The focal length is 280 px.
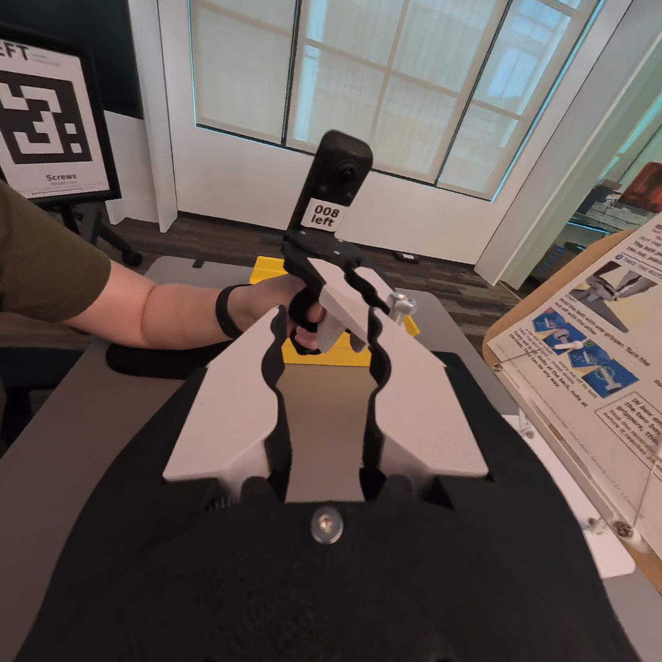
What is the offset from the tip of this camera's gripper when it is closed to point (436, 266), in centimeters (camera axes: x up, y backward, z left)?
(74.0, -308.3, -122.9)

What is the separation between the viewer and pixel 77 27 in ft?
2.940

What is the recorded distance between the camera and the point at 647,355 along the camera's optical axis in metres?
0.280

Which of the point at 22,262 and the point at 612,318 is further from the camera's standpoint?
the point at 612,318

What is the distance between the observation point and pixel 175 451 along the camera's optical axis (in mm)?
67

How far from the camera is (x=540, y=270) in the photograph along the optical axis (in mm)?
3237

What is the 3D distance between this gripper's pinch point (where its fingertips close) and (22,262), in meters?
0.344

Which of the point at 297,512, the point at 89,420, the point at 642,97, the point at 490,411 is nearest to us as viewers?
the point at 297,512

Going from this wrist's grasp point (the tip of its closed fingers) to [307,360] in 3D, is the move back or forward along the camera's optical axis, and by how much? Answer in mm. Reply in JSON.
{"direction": "forward", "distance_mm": 340}

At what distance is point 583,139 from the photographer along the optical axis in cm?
237.0

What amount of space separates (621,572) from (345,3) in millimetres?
3115

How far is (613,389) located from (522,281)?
11.590ft

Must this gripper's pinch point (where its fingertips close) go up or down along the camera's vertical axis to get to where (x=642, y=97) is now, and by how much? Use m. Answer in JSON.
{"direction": "up", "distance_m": 1.890}

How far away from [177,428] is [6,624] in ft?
1.066

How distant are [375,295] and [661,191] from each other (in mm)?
4289

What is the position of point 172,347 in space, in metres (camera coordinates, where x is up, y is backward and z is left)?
(-0.024, -0.404, 0.231)

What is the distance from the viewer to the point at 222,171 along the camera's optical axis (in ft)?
8.007

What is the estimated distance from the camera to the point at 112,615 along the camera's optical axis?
0.133ft

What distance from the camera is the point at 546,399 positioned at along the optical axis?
33.3 centimetres

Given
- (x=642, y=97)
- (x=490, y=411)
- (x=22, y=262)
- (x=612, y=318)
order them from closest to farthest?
(x=490, y=411)
(x=22, y=262)
(x=612, y=318)
(x=642, y=97)

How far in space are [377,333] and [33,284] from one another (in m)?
0.386

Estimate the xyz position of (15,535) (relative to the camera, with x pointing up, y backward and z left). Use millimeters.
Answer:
(-186, -253, 288)

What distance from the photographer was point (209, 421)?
74 mm

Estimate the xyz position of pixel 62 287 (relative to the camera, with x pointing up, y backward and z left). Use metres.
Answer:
(0.049, -0.315, 0.305)

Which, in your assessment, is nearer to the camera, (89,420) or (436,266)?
(89,420)

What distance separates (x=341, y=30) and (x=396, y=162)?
1.019 metres

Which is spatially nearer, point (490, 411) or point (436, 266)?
point (490, 411)
